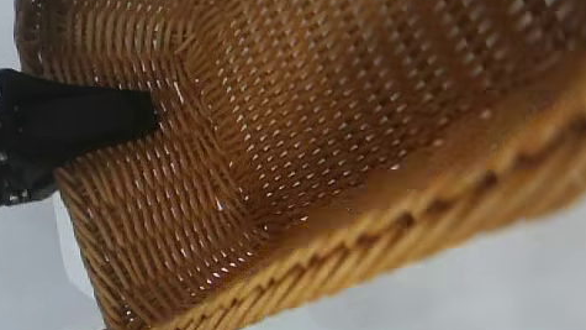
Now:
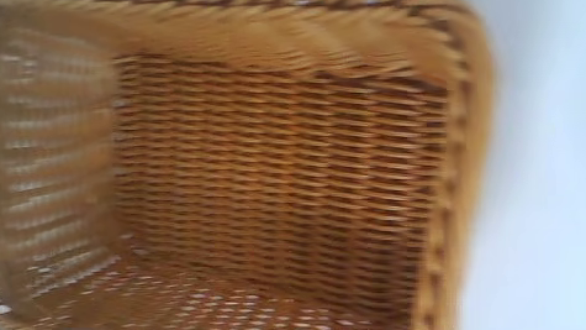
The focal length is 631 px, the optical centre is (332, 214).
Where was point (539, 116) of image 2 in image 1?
out of view
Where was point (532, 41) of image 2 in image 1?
out of view
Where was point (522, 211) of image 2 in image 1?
out of view
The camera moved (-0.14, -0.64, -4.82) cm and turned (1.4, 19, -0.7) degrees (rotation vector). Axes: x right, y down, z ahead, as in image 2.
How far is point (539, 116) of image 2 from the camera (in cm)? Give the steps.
Match in image 1: out of view, so can't triangulate
Estimated depth: about 27.9 cm
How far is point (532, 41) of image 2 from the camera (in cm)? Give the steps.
Match in image 1: out of view, so can't triangulate
Estimated depth: about 27.6 cm
